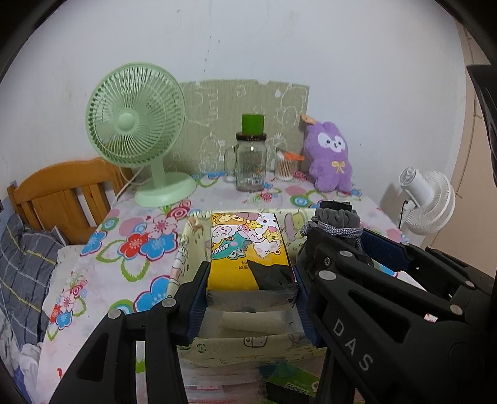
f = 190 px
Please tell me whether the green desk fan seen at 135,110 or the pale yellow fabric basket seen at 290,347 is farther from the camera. green desk fan
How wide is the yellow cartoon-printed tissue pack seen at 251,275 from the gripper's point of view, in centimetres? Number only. 4.4
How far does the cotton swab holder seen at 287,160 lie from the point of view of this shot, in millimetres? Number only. 490
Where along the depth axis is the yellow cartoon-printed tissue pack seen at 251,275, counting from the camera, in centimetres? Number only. 9.2
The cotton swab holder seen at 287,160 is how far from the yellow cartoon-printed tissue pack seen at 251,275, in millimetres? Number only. 448
